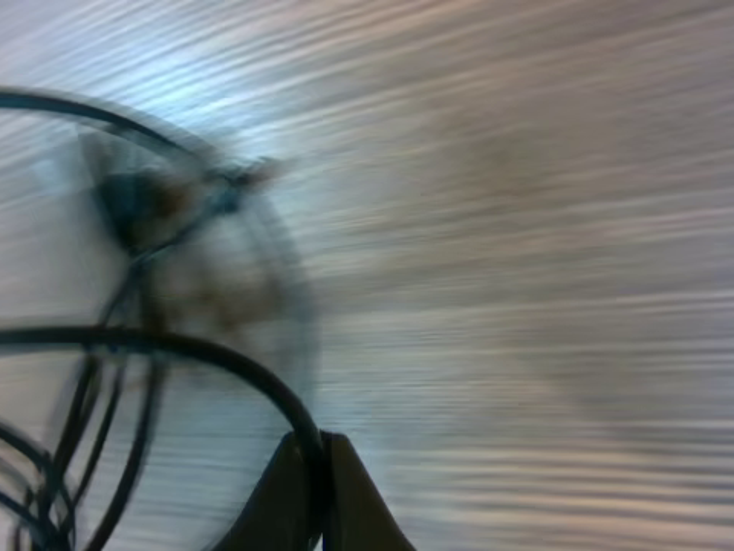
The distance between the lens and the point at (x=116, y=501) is 0.213 m.
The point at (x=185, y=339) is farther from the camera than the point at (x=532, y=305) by 0.036 m.
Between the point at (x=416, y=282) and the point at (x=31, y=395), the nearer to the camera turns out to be the point at (x=416, y=282).
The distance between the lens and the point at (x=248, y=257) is 0.164 m.
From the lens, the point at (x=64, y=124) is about 0.172 m away.
